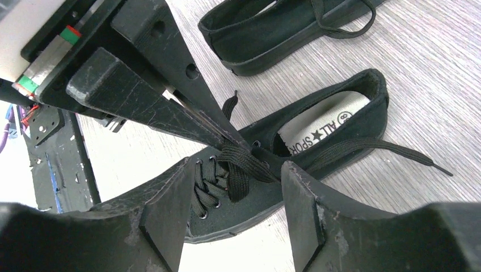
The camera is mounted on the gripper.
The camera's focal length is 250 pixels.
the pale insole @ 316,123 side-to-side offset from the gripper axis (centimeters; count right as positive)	+7
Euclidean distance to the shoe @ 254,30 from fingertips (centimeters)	15
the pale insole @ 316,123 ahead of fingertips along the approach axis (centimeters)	7
